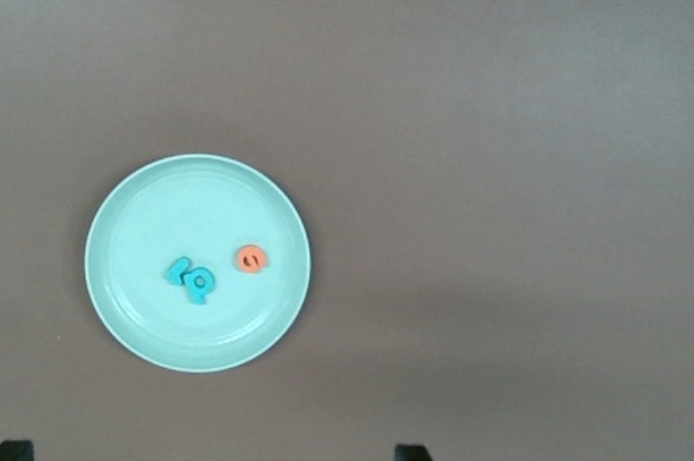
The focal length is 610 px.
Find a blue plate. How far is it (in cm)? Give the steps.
Location: (198, 209)
Opposite edges: (86, 263), (310, 263)
Span in pixels = 310 - 86 = 224 px
Real span: about 19.7 cm
Depth = focal length * real span / span in pixels = 610 * 19.7 / 224 = 53.6 cm
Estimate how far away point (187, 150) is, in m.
0.544
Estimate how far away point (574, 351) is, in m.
0.594
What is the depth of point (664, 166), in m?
0.562
